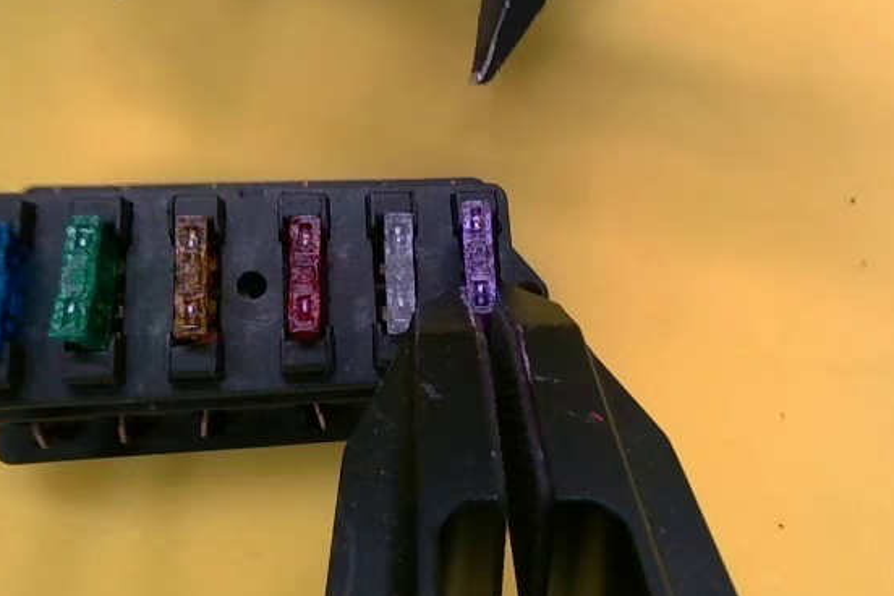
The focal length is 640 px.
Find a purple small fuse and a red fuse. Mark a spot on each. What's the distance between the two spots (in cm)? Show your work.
Purple small fuse: at (476, 214), depth ~ 11.3 cm
Red fuse: at (303, 229), depth ~ 11.1 cm
Gap in the image plane ~ 3.1 cm
Depth gap = 11.3 - 11.1 = 0.2 cm
Distance = sqrt(gap in the image plane**2 + depth gap**2) = sqrt(3.1**2 + 0.2**2) = 3.1 cm
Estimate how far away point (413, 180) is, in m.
0.117
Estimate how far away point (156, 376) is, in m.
0.105
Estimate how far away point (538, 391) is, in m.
0.069
